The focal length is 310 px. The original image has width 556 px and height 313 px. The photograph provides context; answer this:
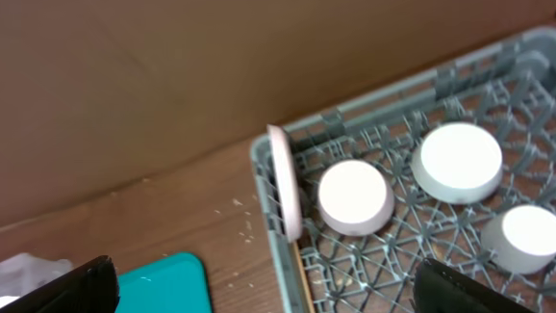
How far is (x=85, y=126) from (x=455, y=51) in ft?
2.229

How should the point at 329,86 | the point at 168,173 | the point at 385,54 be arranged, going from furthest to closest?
1. the point at 168,173
2. the point at 329,86
3. the point at 385,54

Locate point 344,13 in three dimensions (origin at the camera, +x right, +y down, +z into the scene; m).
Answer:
(0.096, -0.207, 0.454)

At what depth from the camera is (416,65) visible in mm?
590

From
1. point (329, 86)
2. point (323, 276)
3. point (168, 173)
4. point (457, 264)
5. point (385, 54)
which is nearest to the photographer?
point (457, 264)

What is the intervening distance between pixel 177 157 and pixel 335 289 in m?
0.427

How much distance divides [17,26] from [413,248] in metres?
0.610

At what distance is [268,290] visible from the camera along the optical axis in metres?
0.535

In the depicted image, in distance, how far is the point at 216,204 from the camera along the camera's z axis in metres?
0.640

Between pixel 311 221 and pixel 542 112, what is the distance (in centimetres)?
38.9

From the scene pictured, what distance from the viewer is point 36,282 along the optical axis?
0.626 metres

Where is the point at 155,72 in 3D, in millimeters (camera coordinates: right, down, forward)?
(-188, -128, 469)

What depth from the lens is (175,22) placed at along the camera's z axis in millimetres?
405

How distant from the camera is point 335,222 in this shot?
0.464 m

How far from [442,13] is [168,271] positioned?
0.662 metres

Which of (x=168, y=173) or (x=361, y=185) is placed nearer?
(x=361, y=185)

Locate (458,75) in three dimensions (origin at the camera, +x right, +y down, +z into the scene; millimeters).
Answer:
(287, -129, 509)

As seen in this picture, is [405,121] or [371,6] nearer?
[371,6]

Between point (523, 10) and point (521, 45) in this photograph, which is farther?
point (523, 10)

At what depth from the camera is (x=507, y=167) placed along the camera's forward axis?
0.484 meters

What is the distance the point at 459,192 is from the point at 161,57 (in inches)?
18.05

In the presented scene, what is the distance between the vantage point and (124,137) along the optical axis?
0.588 m

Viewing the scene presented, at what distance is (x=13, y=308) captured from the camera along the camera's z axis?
60mm
